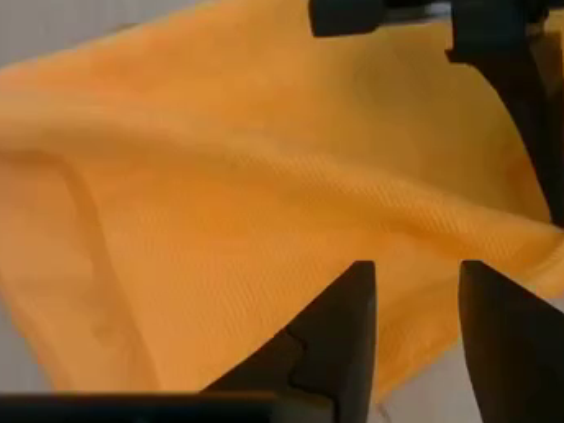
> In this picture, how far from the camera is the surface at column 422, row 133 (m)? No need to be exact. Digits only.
0.23
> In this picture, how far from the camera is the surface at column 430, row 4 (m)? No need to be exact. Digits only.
0.19
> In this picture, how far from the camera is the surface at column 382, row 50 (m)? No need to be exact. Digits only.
0.24
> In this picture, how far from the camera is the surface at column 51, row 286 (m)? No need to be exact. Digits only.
0.21
